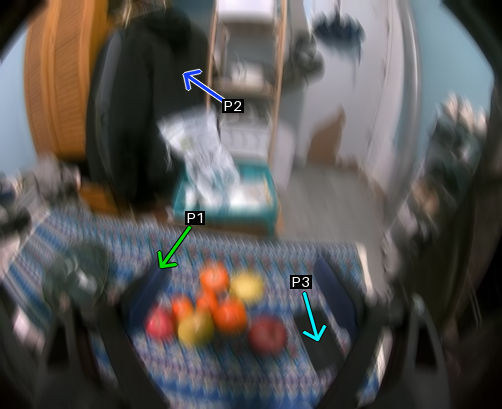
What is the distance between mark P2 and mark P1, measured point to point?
31.7 inches.
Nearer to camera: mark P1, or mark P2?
Mark P1.
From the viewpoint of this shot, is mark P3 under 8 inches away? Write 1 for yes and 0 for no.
0
